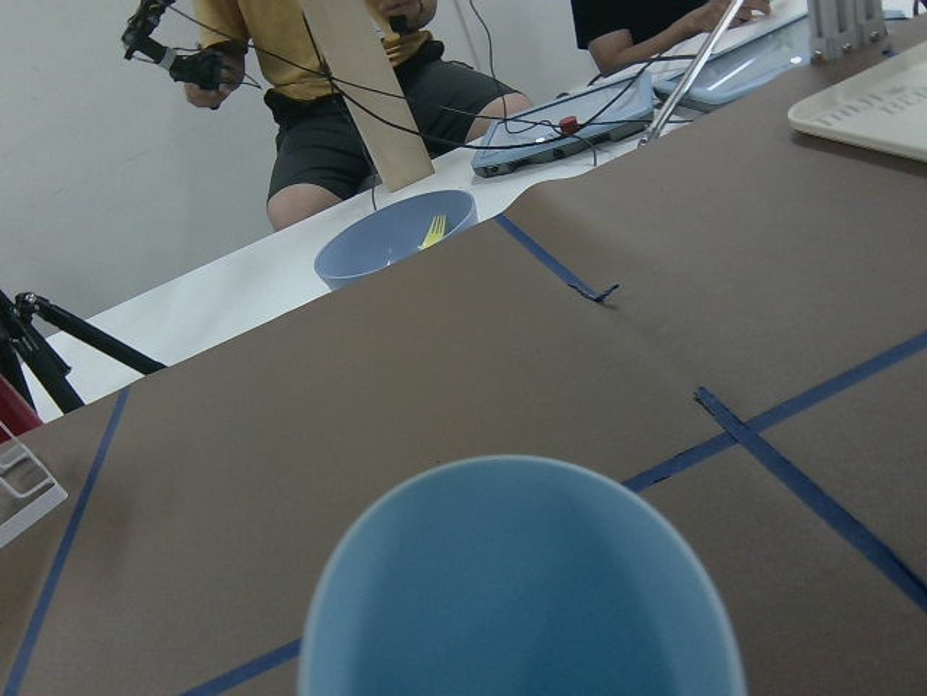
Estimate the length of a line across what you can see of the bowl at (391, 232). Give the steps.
Physical span ≈ 19.3 cm
Edges: (316, 269), (471, 197)
Span in the image = √((471 - 316)² + (269 - 197)²) = 171 px
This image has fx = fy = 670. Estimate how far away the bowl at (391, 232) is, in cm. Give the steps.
Depth = focal length · physical span / span in the image = 670 · 19.3 / 171 = 75.6 cm
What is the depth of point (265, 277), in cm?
108.2
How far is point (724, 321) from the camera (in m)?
0.401
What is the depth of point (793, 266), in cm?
42.1
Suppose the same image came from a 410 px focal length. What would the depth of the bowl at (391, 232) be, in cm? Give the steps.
Depth = focal length · physical span / span in the image = 410 · 19.3 / 171 = 46.3 cm
